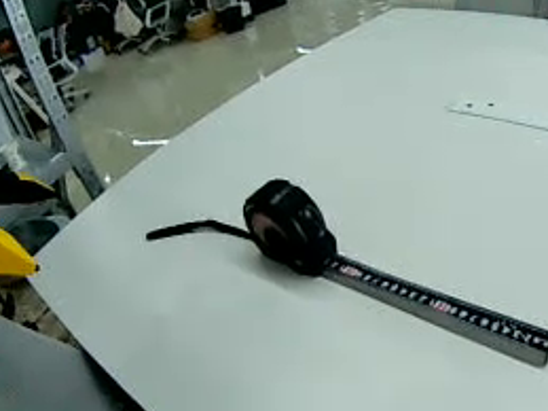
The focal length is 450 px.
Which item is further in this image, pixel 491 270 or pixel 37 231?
pixel 37 231

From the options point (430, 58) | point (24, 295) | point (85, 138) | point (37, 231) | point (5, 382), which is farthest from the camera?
point (85, 138)

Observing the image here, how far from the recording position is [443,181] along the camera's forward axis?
0.505 m

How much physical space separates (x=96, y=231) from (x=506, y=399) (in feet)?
1.922

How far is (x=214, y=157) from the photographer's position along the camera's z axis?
0.707 meters

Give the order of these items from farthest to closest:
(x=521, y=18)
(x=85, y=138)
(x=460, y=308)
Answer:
(x=85, y=138) > (x=521, y=18) > (x=460, y=308)

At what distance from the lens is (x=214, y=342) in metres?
0.411

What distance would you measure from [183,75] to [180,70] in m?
0.160

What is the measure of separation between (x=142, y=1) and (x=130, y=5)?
185mm

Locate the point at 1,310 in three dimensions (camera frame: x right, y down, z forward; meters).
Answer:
(-0.796, 0.262, 1.091)

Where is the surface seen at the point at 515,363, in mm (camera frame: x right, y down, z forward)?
(187, 122, 299)

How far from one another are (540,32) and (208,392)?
1009 mm

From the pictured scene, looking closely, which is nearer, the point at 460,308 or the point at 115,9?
the point at 460,308

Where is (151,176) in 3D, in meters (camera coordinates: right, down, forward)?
(-0.205, -0.050, 0.729)

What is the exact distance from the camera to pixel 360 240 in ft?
1.519

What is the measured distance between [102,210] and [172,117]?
2.669m

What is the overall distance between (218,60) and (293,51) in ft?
2.486

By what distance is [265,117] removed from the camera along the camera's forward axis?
777 millimetres

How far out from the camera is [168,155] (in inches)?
30.29

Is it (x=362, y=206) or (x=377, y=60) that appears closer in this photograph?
(x=362, y=206)

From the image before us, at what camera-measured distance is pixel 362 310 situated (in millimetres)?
390

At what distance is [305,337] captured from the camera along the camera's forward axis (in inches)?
15.12

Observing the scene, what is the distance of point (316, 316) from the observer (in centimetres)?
39.9
